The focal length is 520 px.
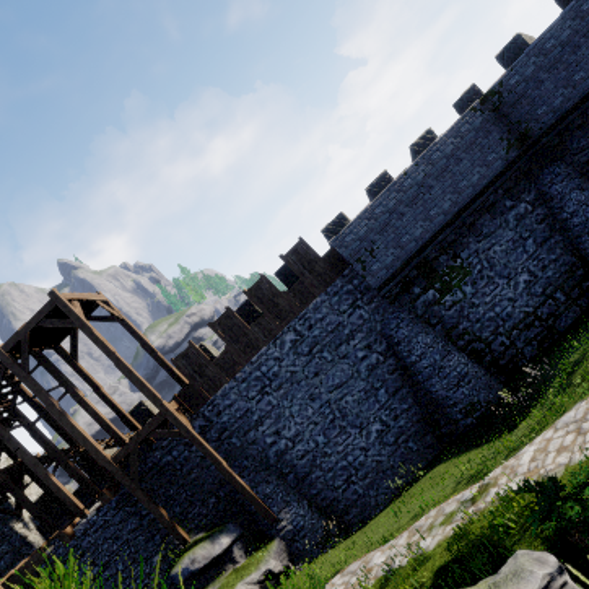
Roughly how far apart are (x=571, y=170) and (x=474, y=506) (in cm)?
1472

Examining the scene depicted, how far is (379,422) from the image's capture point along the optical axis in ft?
67.2

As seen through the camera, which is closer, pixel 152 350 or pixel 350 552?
pixel 350 552

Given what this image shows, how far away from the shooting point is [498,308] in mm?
20266

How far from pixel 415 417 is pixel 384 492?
329 centimetres

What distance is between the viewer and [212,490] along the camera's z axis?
20839mm

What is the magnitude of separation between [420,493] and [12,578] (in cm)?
1534

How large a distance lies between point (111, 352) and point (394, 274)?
36.4 ft

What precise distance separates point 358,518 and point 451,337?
8.21 meters

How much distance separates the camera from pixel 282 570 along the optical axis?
1858cm

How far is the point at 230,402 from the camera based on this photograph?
20.8 m

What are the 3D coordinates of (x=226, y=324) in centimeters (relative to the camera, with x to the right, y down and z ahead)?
(-256, 126, 2085)

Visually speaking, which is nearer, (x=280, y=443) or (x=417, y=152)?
(x=280, y=443)

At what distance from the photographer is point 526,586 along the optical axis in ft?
12.2

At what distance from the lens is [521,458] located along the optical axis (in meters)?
10.2

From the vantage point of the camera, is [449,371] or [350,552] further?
[449,371]

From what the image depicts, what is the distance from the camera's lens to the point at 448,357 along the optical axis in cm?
1924

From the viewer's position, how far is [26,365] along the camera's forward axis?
2016cm

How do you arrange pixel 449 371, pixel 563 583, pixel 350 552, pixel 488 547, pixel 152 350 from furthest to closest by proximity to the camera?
pixel 152 350
pixel 449 371
pixel 350 552
pixel 488 547
pixel 563 583

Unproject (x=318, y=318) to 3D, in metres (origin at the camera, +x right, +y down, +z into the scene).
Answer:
(1.04, 1.00, 20.69)

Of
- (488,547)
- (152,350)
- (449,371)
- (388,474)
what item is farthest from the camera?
(152,350)

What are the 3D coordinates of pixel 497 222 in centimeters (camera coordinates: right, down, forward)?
(814, -283, 2030)

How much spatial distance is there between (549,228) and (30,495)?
2707cm
